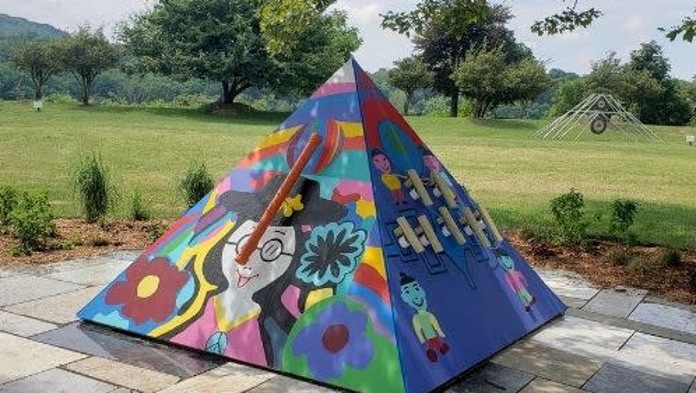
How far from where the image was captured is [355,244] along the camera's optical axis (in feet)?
16.8

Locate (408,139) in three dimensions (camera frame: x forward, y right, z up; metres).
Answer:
(6.06, 0.51, 0.48)

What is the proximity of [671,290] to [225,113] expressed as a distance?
41.2 meters

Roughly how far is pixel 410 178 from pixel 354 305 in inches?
50.9

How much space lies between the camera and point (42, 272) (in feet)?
24.9

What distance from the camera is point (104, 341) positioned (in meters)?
5.37

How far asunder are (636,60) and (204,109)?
4156 centimetres

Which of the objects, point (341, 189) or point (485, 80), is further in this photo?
point (485, 80)

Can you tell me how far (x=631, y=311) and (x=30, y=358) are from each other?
5.49 m

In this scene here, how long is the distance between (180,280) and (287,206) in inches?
40.0

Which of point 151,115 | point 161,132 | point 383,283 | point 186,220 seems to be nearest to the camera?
point 383,283

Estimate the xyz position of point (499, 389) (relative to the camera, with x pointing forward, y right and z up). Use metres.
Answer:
(4.76, 1.00, -1.28)

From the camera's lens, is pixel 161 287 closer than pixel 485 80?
Yes

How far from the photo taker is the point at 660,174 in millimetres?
23185

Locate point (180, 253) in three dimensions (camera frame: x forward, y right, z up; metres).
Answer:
(5.78, -1.34, -0.46)

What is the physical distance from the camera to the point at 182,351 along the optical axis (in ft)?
17.1

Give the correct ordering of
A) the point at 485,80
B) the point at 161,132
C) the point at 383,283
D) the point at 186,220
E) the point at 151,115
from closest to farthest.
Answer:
the point at 383,283
the point at 186,220
the point at 161,132
the point at 151,115
the point at 485,80

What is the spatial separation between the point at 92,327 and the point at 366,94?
288cm

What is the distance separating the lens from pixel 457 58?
64.0m

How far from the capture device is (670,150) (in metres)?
35.0

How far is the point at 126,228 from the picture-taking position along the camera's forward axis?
1037 cm

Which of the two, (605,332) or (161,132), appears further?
(161,132)

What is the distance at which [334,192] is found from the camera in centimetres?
543
